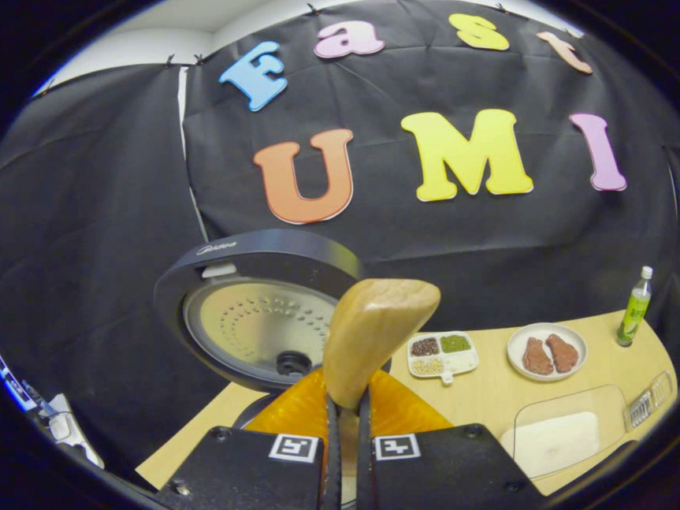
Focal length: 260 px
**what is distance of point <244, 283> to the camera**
170 millimeters.

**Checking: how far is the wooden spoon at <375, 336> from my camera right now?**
85 millimeters.

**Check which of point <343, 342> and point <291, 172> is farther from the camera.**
Point <291, 172>.

